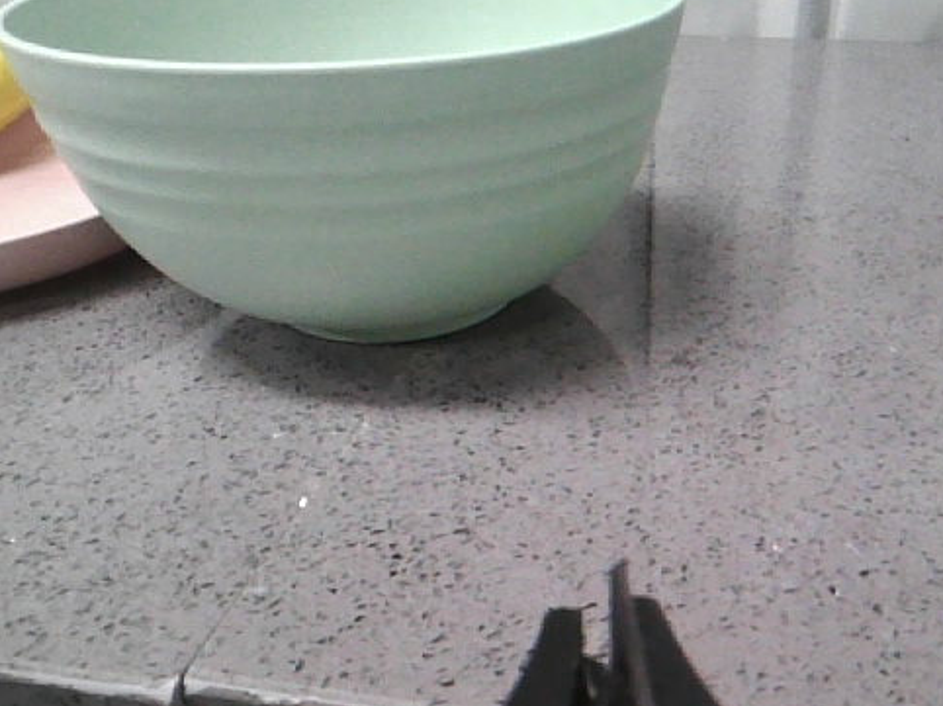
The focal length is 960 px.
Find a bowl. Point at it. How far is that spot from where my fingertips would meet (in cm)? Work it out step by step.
Where the fingertips would meet: pixel (611, 679), depth: about 11.7 cm
Bowl: pixel (351, 153), depth: about 22.3 cm
Forward = object depth - fingertip depth = 22.3 - 11.7 = 10.6 cm
Right of the fingertips: about -5.7 cm
Down from the fingertips: about -9.2 cm
Total distance = sqrt(forward^2 + right^2 + down^2) = sqrt(10.6^2 + (-5.7)^2 + (-9.2)^2) = 15.1 cm
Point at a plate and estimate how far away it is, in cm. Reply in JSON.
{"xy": [16, 241], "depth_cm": 31.1}
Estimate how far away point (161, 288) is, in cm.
34.1
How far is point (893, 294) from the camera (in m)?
0.335
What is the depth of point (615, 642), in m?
0.102
